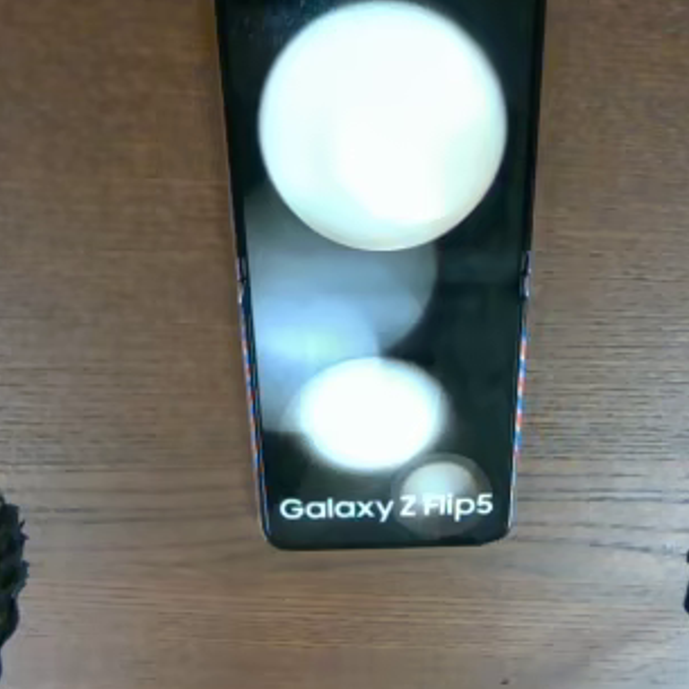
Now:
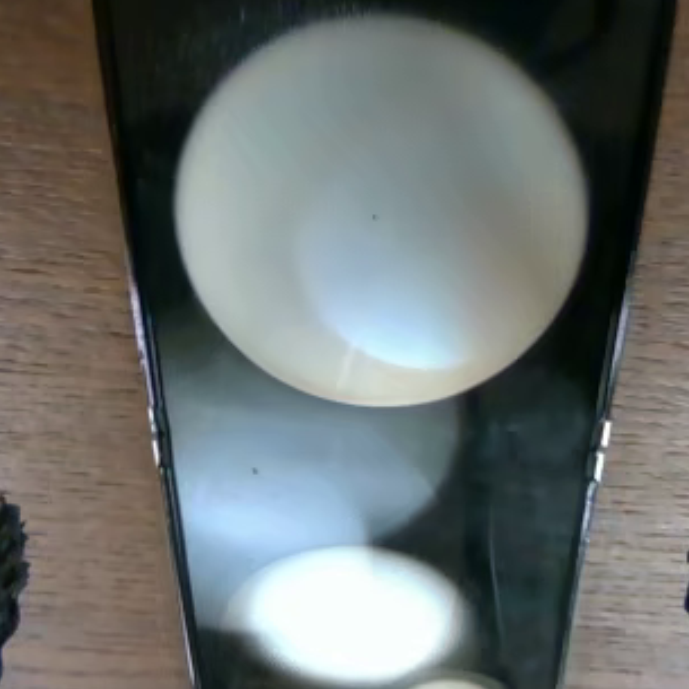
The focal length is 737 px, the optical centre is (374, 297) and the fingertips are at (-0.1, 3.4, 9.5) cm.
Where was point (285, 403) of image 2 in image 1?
[326, 251]
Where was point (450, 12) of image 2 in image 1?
out of view
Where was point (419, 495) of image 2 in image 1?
[413, 315]
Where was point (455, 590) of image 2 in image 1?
[440, 387]
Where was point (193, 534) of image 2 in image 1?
[263, 354]
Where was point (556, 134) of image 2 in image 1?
[486, 70]
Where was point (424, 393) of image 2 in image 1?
[413, 240]
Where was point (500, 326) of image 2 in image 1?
[457, 192]
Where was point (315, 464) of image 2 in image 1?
[344, 295]
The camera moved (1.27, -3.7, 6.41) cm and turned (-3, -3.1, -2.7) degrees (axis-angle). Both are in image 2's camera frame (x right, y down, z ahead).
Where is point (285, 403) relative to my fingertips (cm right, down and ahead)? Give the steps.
Match in image 1: (326, 251)
Lens distortion: small
With the camera's turn undone = (326, 251) rotated by (3, 3.1, 2.7) degrees = (369, 211)
Shift in y = 211 - 403 = -192 px
Pixels from centre = 211 - 297 = -86 px
Depth = (focal length × move down - pixels from centre × move ahead) / shift = (737 × (-3.7) - (-86) × 6.41) / (-192) = (-2726.9 - (-551.26)) / (-192) = -2175.64 / (-192) = 11.3 cm
Right of the camera = (x - centre x) × depth / focal length = (285 - 374) × 11.3 / 737 = -1.4 cm
Down from the camera = (y - centre y) × depth / focal length = (403 - 297) × 11.3 / 737 = 1.6 cm
Offset = (right, down, depth) - fingertips = (-1.4, 1.6, 11.3) - (-0.1, 3.4, 9.5) = (-1.3, -1.8, 1.8) cm
Between the fingers? no
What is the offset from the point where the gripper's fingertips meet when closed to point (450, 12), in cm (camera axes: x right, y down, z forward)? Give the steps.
Match in image 1: out of view, so can't triangulate
Depth by eye ≈ 9.1 cm
Right of the camera = (x - centre x) × depth / focal length = (450 - 374) × 9.1 / 737 = 0.9 cm
Down from the camera = (y - centre y) × depth / focal length = (12 - 297) × 9.1 / 737 = -3.5 cm
Offset = (right, down, depth) - fingertips = (0.9, -3.5, 9.1) - (-0.1, 3.4, 9.5) = (1.0, -6.9, -0.4) cm
Between the fingers? no
